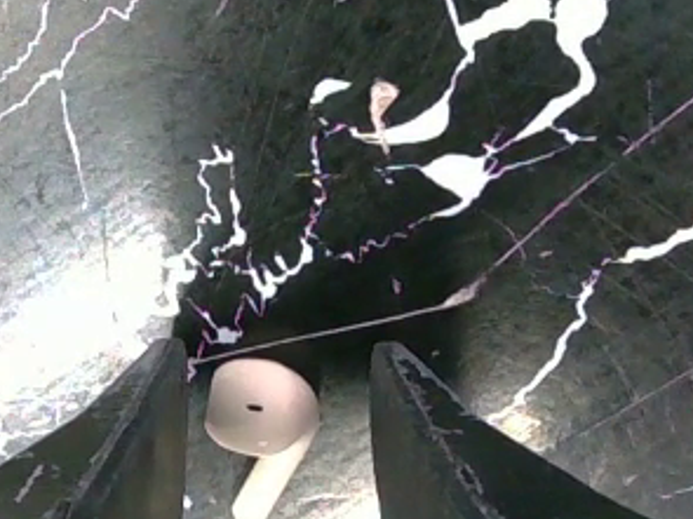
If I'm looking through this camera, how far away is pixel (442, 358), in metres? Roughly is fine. 0.15 metres, roughly.
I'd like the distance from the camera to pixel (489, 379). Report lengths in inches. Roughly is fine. 6 inches or so.
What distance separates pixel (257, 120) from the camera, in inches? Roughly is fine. It's roughly 6 inches from the lens.
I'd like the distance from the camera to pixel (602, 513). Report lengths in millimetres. I'd estimate 80 millimetres.
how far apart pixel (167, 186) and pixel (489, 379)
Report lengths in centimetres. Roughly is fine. My estimate is 6 centimetres.
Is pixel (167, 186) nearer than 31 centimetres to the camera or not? Yes
